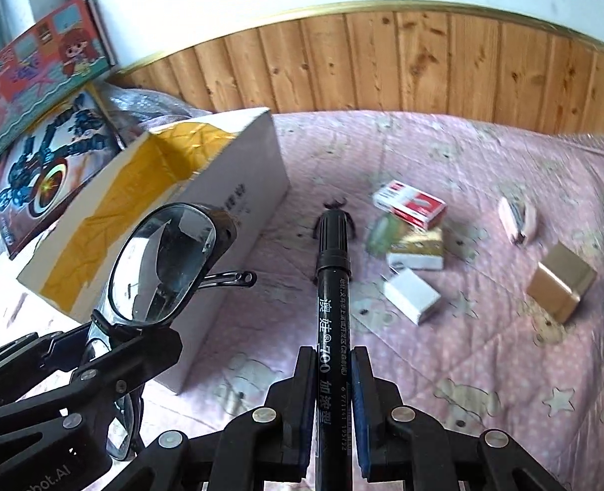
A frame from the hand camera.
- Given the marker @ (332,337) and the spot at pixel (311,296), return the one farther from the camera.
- The spot at pixel (311,296).
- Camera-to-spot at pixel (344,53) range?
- 19.7 inches.
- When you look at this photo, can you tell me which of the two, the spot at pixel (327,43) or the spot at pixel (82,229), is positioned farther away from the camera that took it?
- The spot at pixel (327,43).
